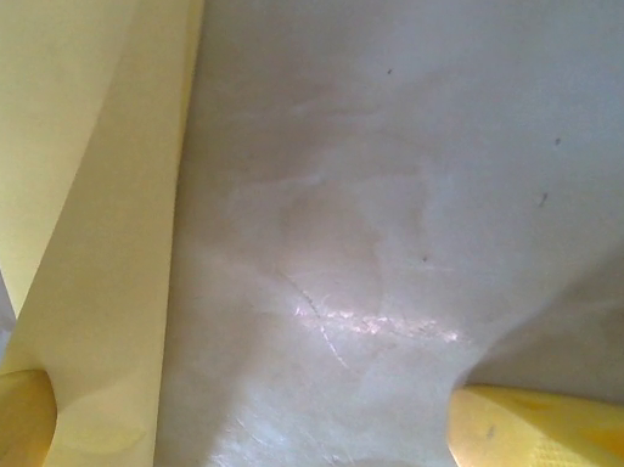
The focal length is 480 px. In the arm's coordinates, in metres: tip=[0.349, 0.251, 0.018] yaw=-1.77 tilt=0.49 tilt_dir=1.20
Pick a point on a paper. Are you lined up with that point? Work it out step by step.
Paper: pixel (65, 80)
Going straight down, the gripper lands at: (296, 360)
Gap right in the picture ≈ -0.052 m
Gap up in the picture ≈ 0.057 m
Picture right, in the arm's axes = (cos(yaw), sin(yaw)) = (cos(-1.77), sin(-1.77)) = (-0.198, -0.980)
Picture up, in the arm's axes = (-sin(yaw), cos(yaw)) = (0.980, -0.198)
Move = gap right × picture right + gap up × picture up = -0.052 × (-0.198, -0.980) + 0.057 × (0.980, -0.198) = (0.066, 0.040) m
New position = tip + move = (0.349, 0.251) + (0.066, 0.040) = (0.415, 0.291) m
Length of the move = √(0.066² + 0.040²) = 0.077 m
Lined up (within 0.02 m)? 0.077 ≥ 0.02, so no
